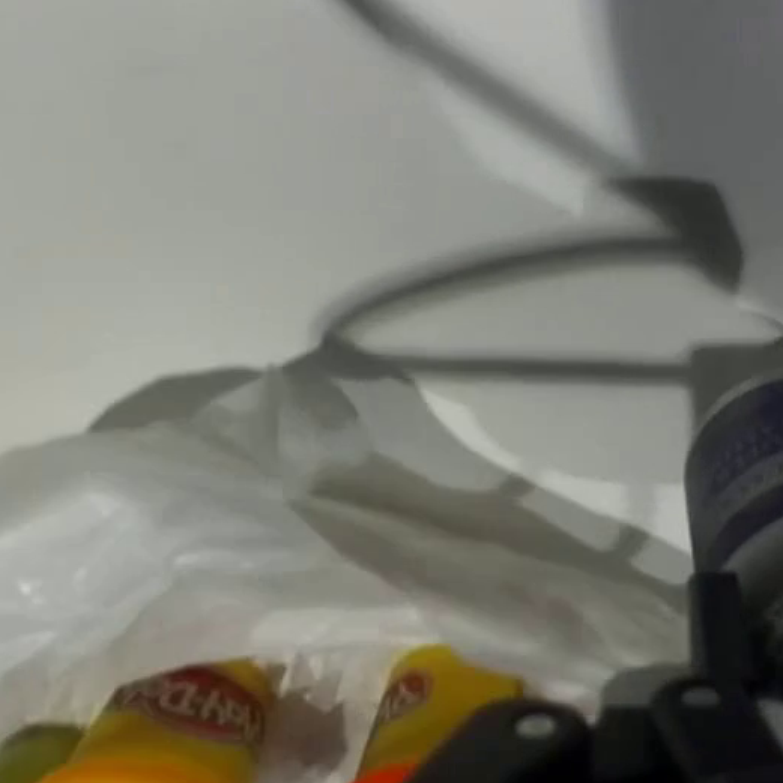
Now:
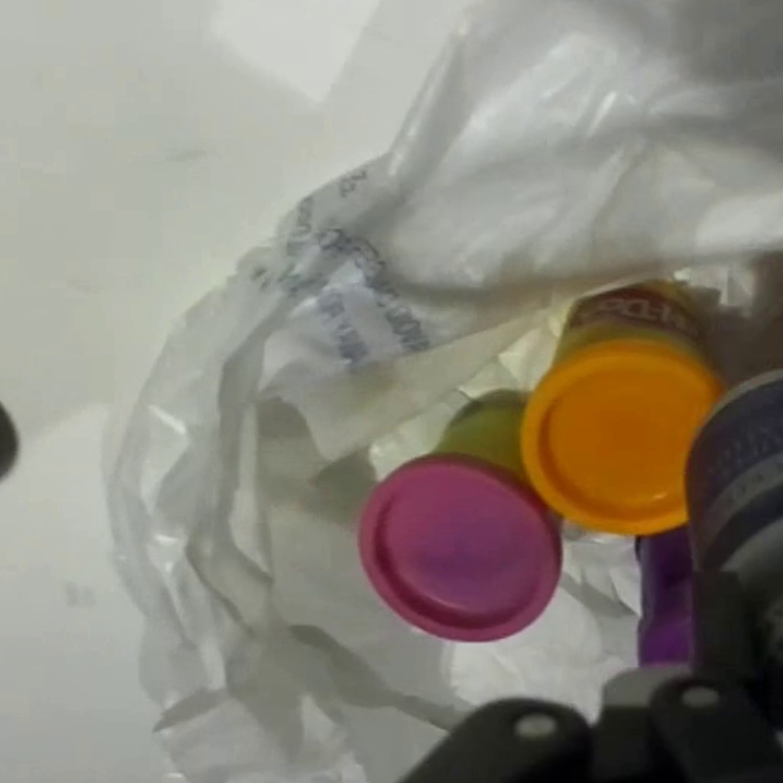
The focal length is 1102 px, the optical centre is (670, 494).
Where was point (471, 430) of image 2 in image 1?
out of view
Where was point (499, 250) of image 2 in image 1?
[5, 664]
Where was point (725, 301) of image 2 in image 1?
[287, 683]
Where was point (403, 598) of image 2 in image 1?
out of view
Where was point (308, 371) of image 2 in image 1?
out of view
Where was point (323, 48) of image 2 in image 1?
out of view
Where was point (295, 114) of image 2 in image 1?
out of view
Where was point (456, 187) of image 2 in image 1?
out of view
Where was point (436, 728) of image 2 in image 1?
out of view
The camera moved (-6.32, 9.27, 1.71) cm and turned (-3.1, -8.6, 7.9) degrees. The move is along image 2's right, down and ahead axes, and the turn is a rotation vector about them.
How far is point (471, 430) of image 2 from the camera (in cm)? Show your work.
Match in image 1: out of view, so can't triangulate
Depth by eye ≈ 27.7 cm
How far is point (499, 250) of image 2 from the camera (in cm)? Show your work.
Match in image 1: (5, 664)
Lens distortion: small
With the camera's turn undone = (5, 664) rotated by (3.1, 8.6, -7.9) degrees = (240, 665)
Parallax in y = 665 − 250 = 415 px
Pixels from centre = 665 − 494 = 171 px
Depth = (focal length × move down − pixels from centre × move ahead) / parallax = (1102 × 9.27 − 171 × 1.71) / 415 = (10215.54 − 292.41) / 415 = 9923.13 / 415 = 23.9 cm
